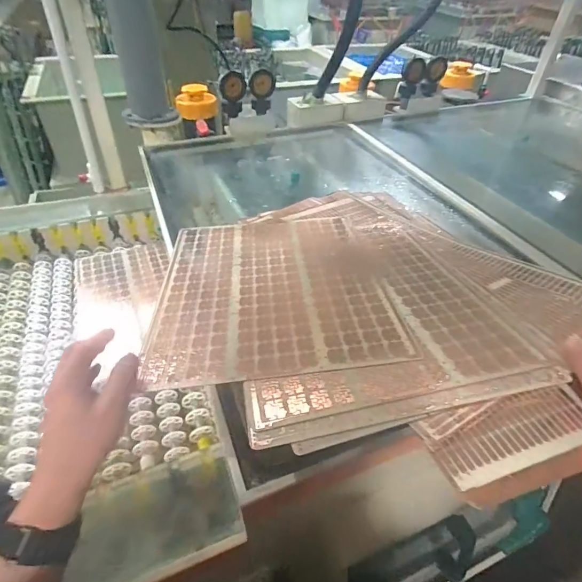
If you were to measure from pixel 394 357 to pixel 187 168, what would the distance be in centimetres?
82.3

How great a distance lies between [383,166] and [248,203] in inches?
14.59

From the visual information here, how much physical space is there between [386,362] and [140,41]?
3.458 ft

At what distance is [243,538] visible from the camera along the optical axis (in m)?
0.446

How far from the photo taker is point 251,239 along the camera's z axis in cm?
67.6

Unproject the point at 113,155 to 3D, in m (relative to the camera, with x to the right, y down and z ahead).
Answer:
(-0.482, -0.367, 1.003)

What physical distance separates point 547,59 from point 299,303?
4.705 ft

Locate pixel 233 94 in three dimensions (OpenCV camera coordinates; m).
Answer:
(-0.162, -0.551, 1.035)

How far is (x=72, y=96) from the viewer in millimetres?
892

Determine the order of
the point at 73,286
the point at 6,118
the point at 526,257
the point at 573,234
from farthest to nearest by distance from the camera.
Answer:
the point at 6,118 → the point at 573,234 → the point at 73,286 → the point at 526,257

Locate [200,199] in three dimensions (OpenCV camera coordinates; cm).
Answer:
(-24.9, -25.2, 101.7)

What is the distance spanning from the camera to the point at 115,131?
101.4 centimetres

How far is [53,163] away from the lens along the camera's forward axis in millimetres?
1976

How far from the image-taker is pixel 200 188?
101.9 cm

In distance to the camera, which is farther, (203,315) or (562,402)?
(203,315)

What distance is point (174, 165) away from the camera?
3.268 ft

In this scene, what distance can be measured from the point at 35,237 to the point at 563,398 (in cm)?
109.4

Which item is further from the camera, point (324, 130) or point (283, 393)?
point (324, 130)

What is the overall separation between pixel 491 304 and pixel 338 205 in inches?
15.01

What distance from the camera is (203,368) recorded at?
0.428 m

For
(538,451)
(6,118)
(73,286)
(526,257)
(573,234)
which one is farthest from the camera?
(6,118)

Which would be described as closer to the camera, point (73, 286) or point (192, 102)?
point (73, 286)

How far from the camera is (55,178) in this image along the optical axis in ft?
6.472
